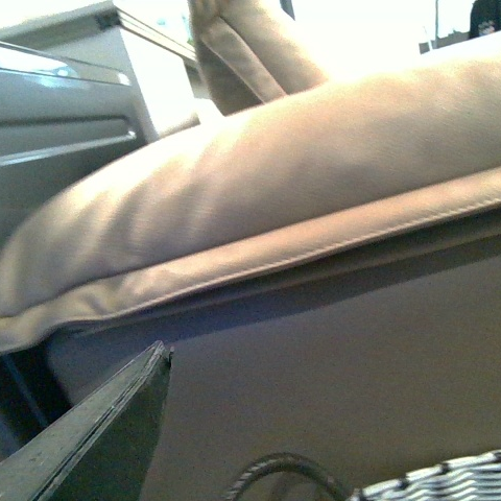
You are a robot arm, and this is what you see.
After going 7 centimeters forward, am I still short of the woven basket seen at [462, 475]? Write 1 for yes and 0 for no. 1
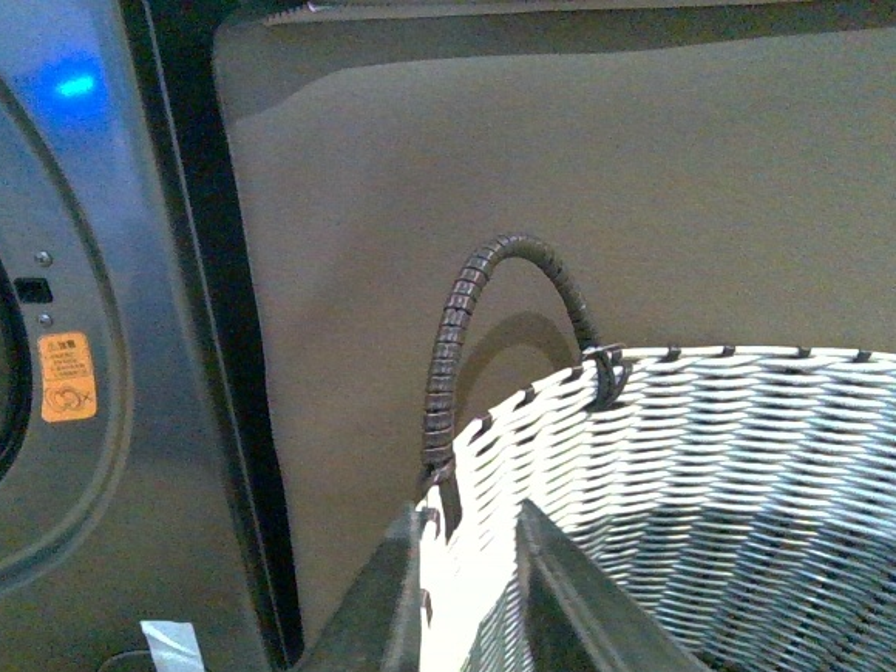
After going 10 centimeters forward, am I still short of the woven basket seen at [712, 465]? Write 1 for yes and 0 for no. 1
